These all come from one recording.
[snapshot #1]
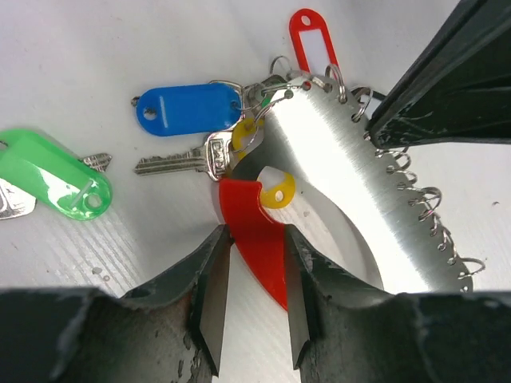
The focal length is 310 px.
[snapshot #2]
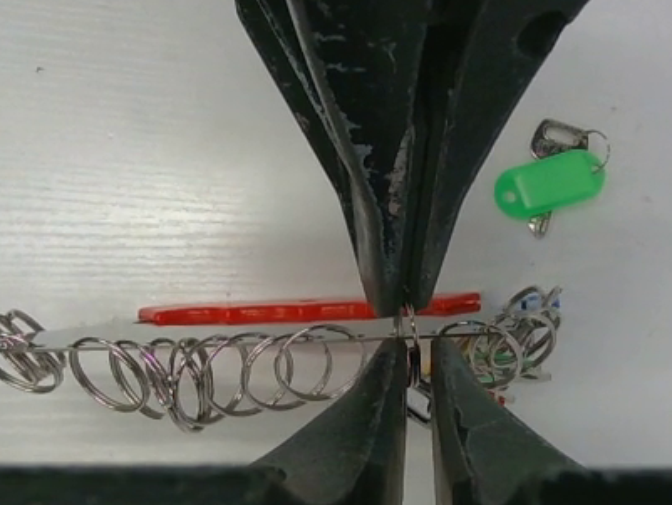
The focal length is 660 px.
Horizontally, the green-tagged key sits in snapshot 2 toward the right.
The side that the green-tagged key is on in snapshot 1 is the left.
